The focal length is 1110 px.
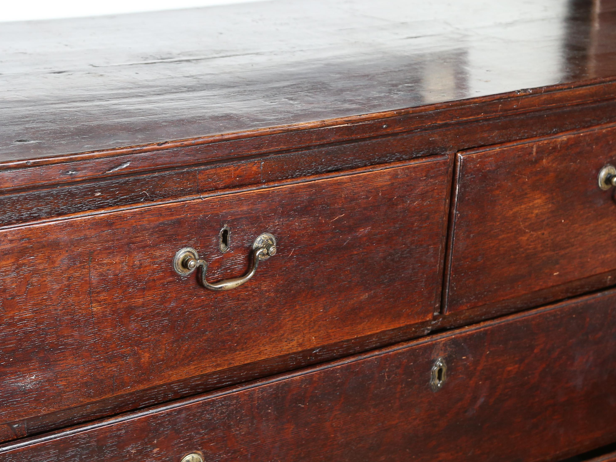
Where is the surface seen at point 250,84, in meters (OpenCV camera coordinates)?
(-0.06, -0.16, 1.22)

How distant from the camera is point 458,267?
4.21 feet

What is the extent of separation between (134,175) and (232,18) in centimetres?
66

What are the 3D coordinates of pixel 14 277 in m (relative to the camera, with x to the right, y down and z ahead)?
(-0.26, 0.04, 0.96)

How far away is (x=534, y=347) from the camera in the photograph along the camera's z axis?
1.40 meters

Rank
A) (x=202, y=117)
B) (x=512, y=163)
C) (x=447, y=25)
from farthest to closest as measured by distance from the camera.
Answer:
(x=447, y=25)
(x=512, y=163)
(x=202, y=117)

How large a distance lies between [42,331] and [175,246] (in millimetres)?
149

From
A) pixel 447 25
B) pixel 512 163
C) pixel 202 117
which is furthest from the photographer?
pixel 447 25

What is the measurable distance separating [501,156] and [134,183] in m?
0.46

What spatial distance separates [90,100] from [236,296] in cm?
25

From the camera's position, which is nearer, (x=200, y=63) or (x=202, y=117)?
(x=202, y=117)

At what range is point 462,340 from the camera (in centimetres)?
132

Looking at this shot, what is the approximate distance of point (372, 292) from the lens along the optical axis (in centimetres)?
122

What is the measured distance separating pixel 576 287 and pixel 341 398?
38cm

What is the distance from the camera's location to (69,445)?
104cm

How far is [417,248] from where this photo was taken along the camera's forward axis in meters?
1.23

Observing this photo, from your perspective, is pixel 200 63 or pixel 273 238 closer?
pixel 273 238

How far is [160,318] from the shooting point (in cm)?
106

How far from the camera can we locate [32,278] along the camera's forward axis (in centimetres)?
96

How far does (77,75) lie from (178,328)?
339mm

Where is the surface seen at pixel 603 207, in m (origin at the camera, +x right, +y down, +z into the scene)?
(0.37, -0.03, 1.41)

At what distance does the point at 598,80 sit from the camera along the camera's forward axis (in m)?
1.31

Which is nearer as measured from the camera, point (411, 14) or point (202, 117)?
point (202, 117)
